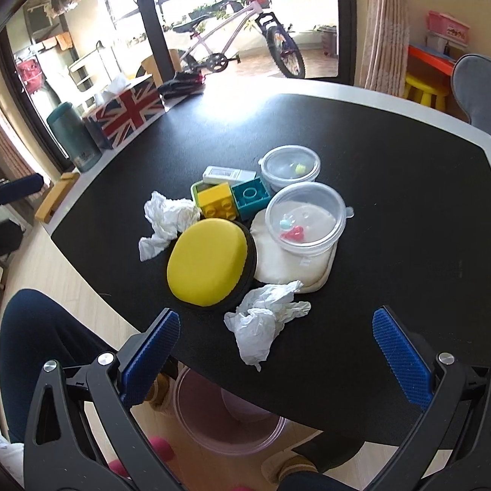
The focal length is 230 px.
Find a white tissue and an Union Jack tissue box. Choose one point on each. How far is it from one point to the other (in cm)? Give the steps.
White tissue: pixel (263, 312), depth: about 13.9 cm
Union Jack tissue box: pixel (112, 123), depth: about 33.2 cm
Gap in the image plane: about 42.5 cm
Depth gap = 33.2 - 13.9 = 19.3 cm
Distance = sqrt(gap in the image plane^2 + depth gap^2) = sqrt(42.5^2 + 19.3^2) = 46.7 cm
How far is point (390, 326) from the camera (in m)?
0.09
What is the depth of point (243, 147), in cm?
28.8
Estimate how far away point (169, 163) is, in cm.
29.4
